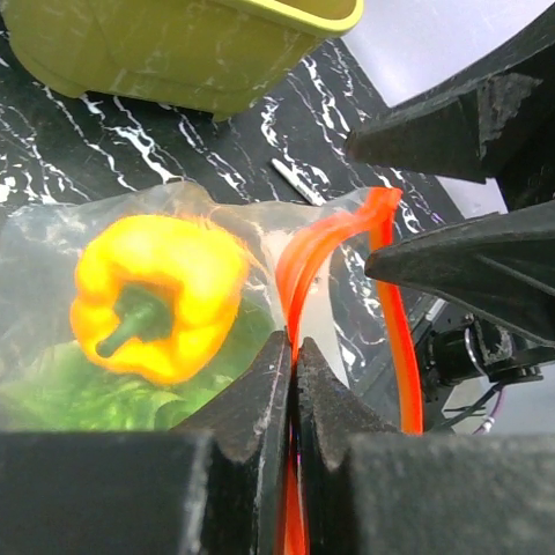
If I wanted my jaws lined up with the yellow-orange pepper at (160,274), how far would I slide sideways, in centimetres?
Left by 5.3 centimetres.
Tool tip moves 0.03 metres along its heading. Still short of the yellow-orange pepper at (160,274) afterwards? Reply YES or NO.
YES.
